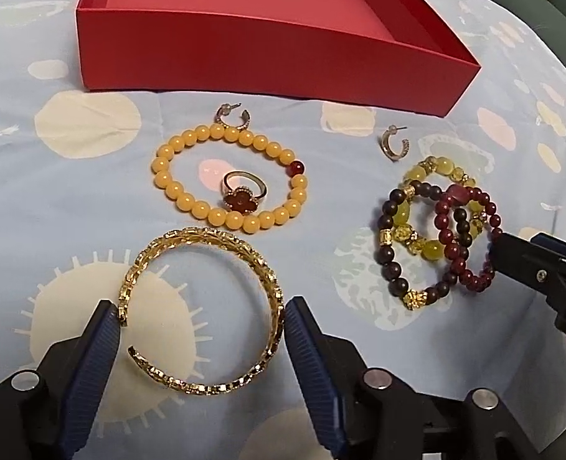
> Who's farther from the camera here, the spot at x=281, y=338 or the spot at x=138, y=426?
The spot at x=281, y=338.
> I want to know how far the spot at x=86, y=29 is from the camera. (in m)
0.141 m.
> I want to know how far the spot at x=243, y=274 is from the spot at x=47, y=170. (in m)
0.098 m.
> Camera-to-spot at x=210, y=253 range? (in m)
0.152 m.
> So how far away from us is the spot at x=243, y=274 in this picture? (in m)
0.152 m.
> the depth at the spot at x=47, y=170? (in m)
0.145 m.
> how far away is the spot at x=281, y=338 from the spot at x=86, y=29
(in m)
0.160 m.
